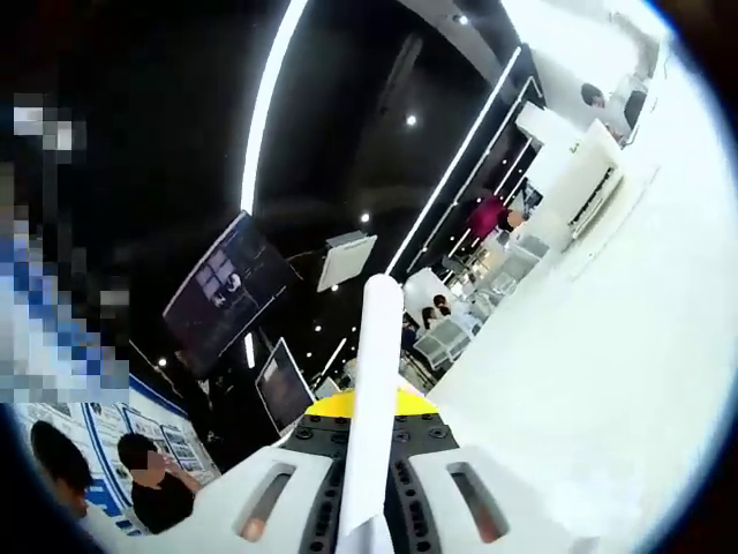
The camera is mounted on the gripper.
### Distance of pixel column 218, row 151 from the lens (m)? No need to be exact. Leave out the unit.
1.6

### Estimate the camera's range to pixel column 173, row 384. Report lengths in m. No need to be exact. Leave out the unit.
3.0

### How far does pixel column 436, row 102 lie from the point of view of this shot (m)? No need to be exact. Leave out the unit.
2.6

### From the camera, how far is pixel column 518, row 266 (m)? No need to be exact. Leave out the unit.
1.0

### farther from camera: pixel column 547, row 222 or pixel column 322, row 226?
pixel column 322, row 226

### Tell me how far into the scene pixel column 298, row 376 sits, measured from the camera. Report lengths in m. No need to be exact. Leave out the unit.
0.6

